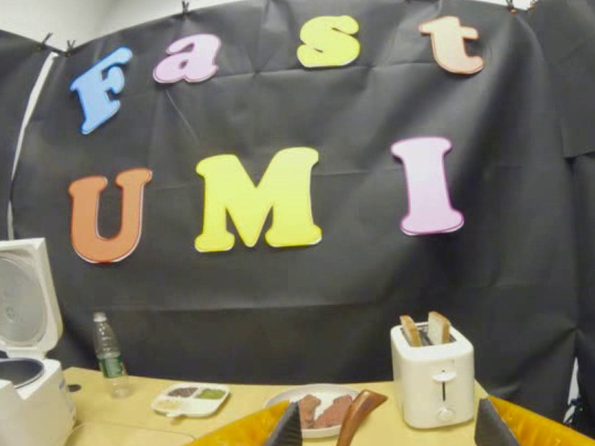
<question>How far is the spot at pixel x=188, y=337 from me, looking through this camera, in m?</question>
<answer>0.996 m.</answer>
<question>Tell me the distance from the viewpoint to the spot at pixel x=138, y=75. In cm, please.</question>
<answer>115.0 cm.</answer>
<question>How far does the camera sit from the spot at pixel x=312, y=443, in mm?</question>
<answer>498 mm.</answer>
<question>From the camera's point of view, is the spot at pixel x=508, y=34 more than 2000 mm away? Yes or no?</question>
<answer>No.</answer>
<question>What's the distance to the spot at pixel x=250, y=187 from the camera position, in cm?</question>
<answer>105.8 cm.</answer>
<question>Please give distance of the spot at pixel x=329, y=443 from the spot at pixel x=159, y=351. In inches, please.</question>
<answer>27.6 in.</answer>
